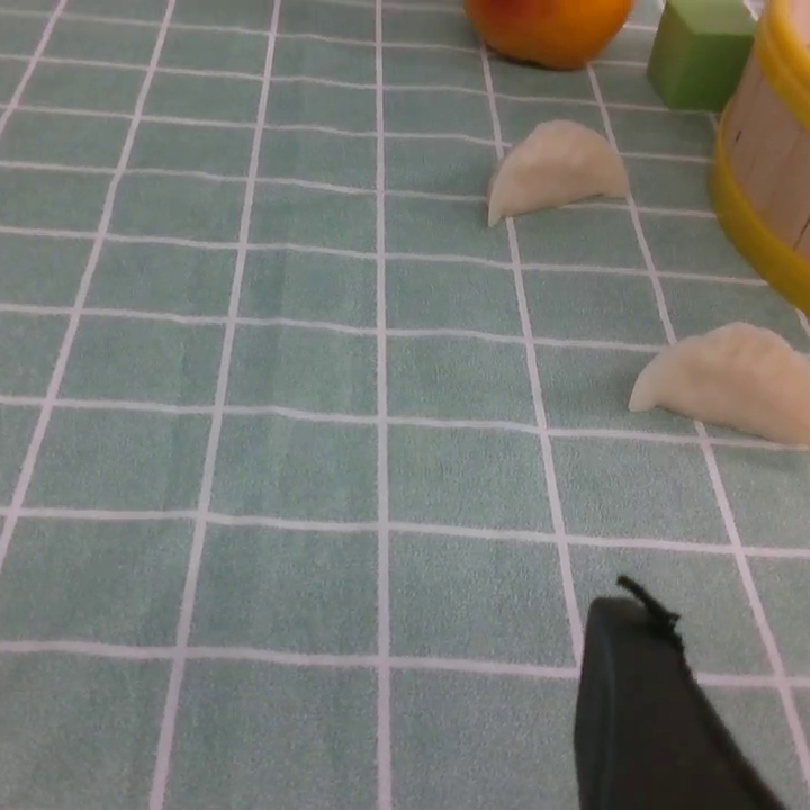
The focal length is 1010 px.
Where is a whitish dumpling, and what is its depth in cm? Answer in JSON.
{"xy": [729, 378], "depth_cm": 29.2}
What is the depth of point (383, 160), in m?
0.384
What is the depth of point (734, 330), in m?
0.294
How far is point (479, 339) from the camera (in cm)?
31.8
